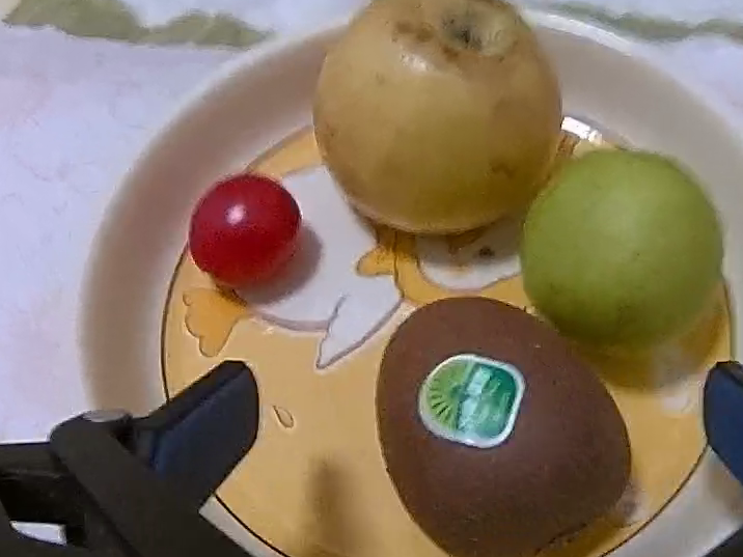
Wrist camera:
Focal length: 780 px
Give a pixel on a small red fruit, and its distance along the optical axis in cm.
=> (245, 231), 20.6 cm
Find the big yellow apple. Give the pixel, then the depth in cm.
=> (436, 105), 19.4 cm
Point to a cream plate.
=> (133, 215)
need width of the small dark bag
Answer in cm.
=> I can't tell, because I don't see any small dark bag.
Find a green apple. Give the pixel, then the depth in cm.
=> (622, 249), 17.6 cm
